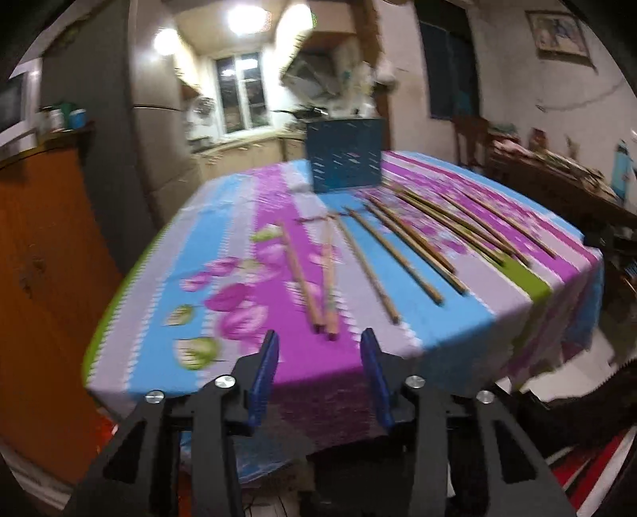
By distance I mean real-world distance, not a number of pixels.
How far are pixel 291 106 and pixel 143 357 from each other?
3741mm

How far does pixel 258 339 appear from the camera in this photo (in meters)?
0.180

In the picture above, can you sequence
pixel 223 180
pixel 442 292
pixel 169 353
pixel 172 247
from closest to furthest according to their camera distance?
1. pixel 169 353
2. pixel 442 292
3. pixel 172 247
4. pixel 223 180

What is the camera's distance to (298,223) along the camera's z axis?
1.133ft

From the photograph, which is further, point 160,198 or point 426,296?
point 160,198

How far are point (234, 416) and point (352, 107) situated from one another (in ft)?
7.804

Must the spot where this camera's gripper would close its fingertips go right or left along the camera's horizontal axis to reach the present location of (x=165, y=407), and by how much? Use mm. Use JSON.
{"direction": "left", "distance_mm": 48}

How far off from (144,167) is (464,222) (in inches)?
38.16

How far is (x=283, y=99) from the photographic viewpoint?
2905 millimetres

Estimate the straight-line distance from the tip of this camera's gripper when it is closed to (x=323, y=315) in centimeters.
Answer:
6.4

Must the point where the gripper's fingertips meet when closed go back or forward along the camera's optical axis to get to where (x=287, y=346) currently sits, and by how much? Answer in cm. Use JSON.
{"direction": "forward", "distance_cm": 4.1}

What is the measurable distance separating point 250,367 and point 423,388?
0.062 m

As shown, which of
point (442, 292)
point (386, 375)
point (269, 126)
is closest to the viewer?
point (386, 375)

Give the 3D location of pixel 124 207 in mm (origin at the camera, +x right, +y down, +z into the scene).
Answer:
(-762, -250, 718)

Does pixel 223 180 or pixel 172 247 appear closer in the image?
pixel 172 247

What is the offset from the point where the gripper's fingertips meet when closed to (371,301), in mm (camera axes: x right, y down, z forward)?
(46, -9, 71)

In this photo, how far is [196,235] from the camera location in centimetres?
36.4

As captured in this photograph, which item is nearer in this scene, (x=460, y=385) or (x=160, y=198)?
(x=460, y=385)

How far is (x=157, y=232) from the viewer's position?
0.812 meters

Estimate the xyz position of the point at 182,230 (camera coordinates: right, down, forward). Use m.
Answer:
(-0.246, -0.074, 0.393)

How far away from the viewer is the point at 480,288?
0.192 metres

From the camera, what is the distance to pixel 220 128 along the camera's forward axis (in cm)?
288.4

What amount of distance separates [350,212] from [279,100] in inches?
140.39

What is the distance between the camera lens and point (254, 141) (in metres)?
2.741

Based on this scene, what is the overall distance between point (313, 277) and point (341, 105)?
2514 mm

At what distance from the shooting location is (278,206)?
41.4cm

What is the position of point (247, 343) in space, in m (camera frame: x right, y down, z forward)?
(-0.054, 0.056, 0.178)
